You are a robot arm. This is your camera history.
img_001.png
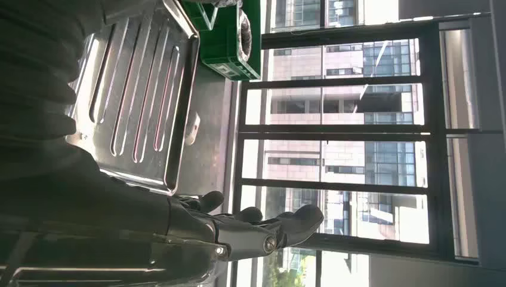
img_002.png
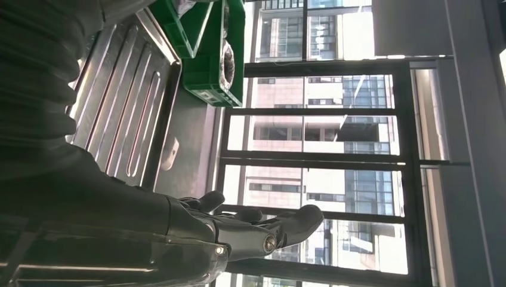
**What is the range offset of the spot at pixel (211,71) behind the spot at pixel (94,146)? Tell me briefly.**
The gap is 1.2 ft.

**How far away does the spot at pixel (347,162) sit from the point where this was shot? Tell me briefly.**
Depth: 9.9 ft.

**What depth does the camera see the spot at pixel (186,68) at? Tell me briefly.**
About 2.3 ft from the camera.

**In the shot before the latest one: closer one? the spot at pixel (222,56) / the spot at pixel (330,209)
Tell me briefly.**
The nearer one is the spot at pixel (222,56).

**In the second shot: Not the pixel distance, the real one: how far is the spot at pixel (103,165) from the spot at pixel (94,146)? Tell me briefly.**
My estimate is 0.1 ft.

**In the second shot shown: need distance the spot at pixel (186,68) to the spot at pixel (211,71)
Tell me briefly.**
0.2 ft or so.

